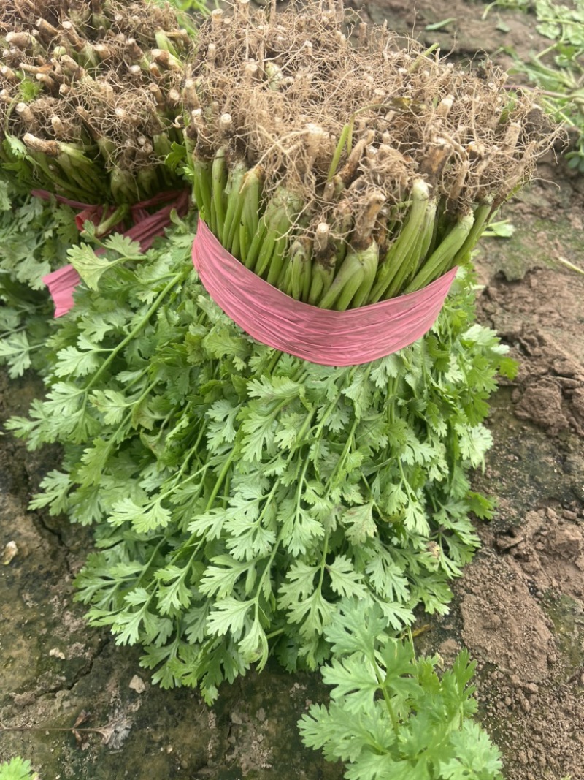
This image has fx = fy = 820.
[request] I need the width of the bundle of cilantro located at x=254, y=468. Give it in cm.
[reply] 31.3 cm
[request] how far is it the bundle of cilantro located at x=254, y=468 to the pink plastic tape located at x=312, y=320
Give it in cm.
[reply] 10.3 cm
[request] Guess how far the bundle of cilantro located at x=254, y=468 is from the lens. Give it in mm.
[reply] 506 mm
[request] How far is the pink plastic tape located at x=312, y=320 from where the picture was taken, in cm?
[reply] 46.5 cm
